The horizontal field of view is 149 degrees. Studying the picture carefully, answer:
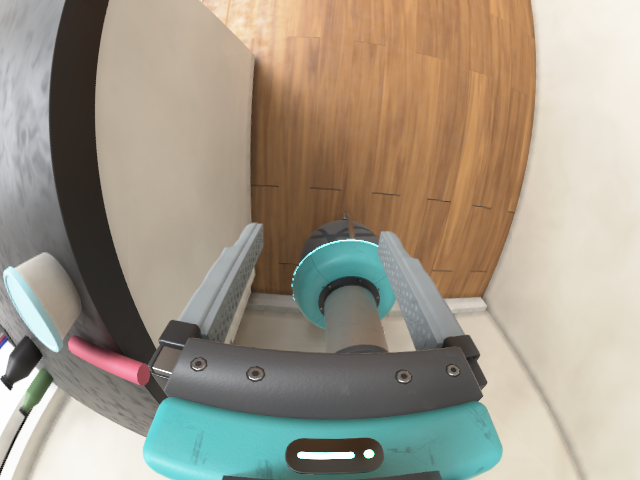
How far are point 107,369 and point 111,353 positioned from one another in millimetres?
22

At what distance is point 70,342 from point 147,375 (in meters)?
0.137

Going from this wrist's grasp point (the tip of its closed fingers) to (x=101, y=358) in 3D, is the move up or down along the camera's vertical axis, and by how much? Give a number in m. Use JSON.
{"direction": "down", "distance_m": 0.144}

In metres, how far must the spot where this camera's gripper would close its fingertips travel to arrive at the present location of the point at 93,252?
0.233

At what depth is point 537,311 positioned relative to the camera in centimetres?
80.1

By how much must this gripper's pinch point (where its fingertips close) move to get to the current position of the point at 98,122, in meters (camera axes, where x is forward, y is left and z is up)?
(0.019, 0.273, 0.143)

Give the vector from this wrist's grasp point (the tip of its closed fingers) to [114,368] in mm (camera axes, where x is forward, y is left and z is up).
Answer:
(16, 239, -150)

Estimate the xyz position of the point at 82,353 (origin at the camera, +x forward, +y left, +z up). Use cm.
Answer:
(18.2, 30.4, -14.5)

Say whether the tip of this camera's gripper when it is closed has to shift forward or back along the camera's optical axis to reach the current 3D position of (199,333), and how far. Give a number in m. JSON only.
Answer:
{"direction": "back", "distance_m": 0.096}

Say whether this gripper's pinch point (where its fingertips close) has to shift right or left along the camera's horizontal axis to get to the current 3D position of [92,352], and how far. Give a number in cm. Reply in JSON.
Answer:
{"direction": "left", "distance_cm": 28.4}

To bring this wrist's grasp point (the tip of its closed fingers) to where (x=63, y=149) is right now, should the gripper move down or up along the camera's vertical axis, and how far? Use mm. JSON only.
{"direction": "up", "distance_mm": 78}

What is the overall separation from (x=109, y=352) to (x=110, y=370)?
24 millimetres

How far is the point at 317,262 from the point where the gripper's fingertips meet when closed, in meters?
0.542

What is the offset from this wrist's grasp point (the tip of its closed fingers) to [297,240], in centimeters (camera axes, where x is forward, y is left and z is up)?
(92.6, 10.2, -0.3)

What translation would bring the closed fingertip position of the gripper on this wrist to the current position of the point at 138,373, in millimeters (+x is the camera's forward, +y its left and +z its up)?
(21, 202, -149)

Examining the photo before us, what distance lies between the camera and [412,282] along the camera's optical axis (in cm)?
11.1

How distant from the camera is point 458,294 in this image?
49.14 inches

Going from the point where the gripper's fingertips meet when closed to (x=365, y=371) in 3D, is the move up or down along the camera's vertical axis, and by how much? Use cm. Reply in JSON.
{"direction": "down", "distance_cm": 3.4}

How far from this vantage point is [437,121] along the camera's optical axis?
2.812 feet

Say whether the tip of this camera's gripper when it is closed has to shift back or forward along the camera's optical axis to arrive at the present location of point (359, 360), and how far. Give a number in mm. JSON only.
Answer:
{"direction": "back", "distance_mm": 110}
